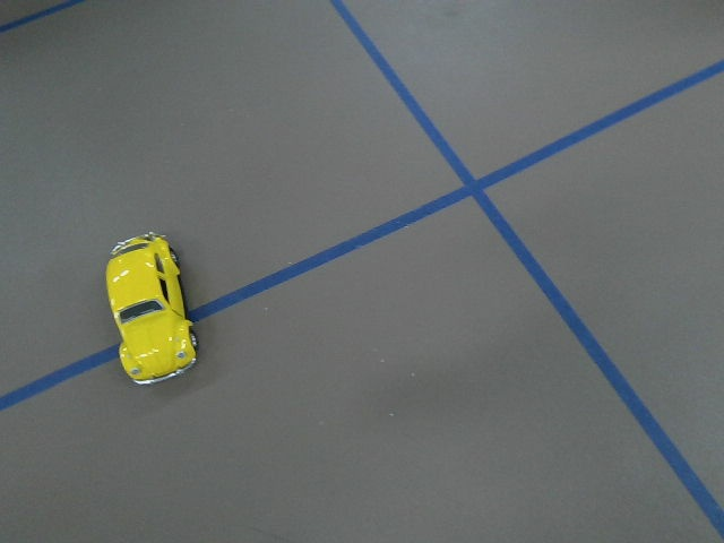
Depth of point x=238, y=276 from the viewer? Somewhere near 39 cm.
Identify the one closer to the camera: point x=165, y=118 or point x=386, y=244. Point x=386, y=244 sits closer.
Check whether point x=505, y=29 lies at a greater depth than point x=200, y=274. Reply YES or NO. YES
